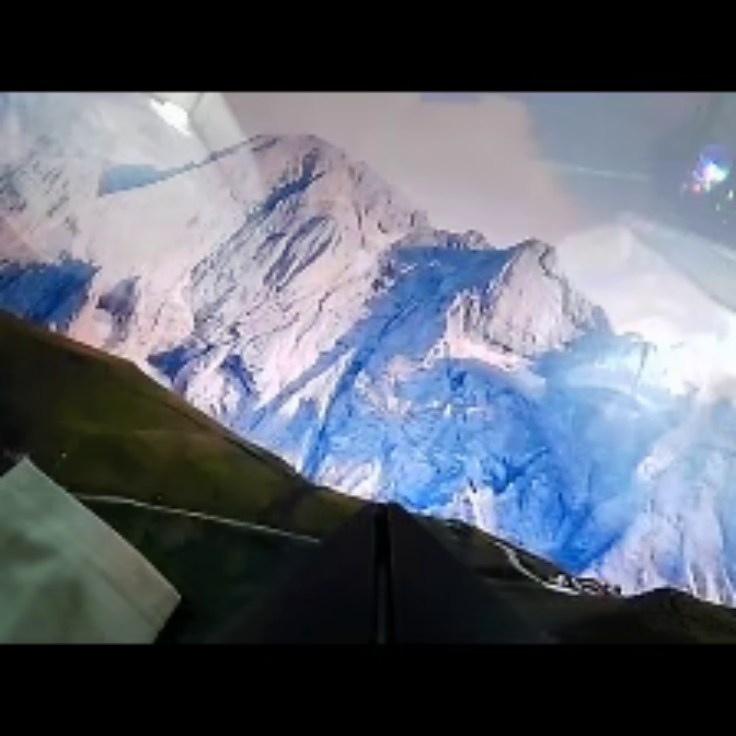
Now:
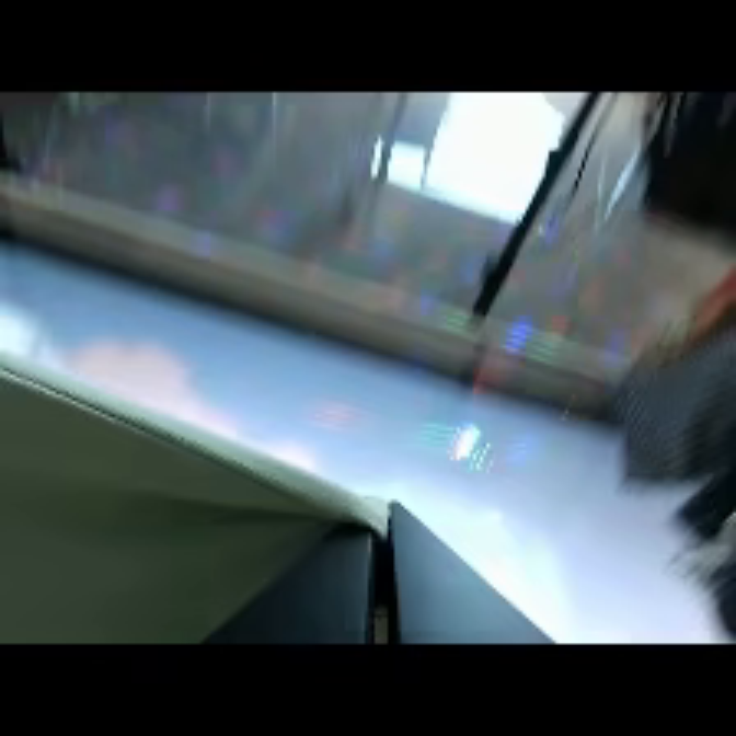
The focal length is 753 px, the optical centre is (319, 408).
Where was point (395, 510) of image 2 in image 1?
on the gripper
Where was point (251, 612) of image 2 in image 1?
on the gripper
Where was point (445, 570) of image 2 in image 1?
on the gripper
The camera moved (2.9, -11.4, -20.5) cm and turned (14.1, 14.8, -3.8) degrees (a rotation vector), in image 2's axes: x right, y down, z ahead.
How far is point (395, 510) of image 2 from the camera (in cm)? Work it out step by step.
Same point in image 1: it moves with the camera, so can't triangulate
Estimated depth ≈ 16.2 cm
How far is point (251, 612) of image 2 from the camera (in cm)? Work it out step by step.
Same point in image 1: it moves with the camera, so can't triangulate
Estimated depth ≈ 11.1 cm
